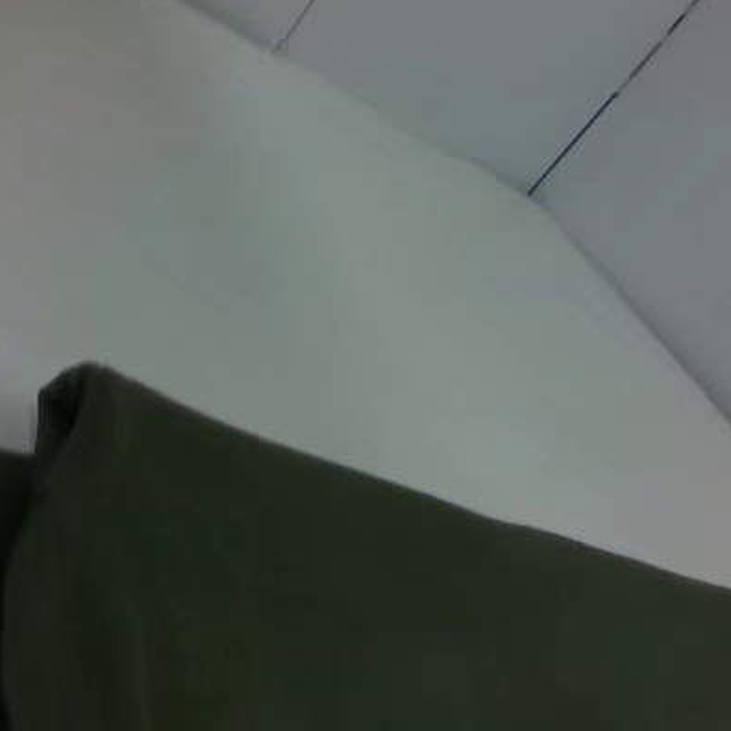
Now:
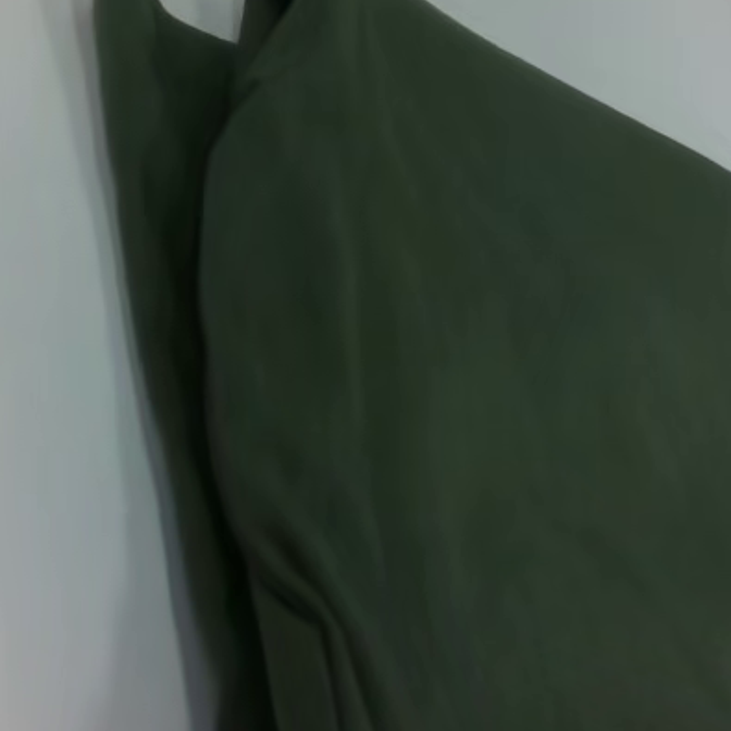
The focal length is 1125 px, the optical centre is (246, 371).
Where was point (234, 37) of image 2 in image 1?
[31, 450]
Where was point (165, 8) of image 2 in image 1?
out of view
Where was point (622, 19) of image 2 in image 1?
[377, 392]
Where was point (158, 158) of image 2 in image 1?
out of view
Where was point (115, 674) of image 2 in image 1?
out of view
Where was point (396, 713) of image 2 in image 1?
out of view
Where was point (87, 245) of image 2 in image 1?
out of view
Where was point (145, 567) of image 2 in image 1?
out of view
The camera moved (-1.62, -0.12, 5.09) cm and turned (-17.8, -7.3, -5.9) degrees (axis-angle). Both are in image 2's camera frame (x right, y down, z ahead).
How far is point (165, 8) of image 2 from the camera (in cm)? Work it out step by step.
Match in image 1: out of view, so can't triangulate
Depth ≈ 31.6 cm
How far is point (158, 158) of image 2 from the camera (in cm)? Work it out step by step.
Match in image 1: out of view, so can't triangulate
Depth ≈ 27.8 cm
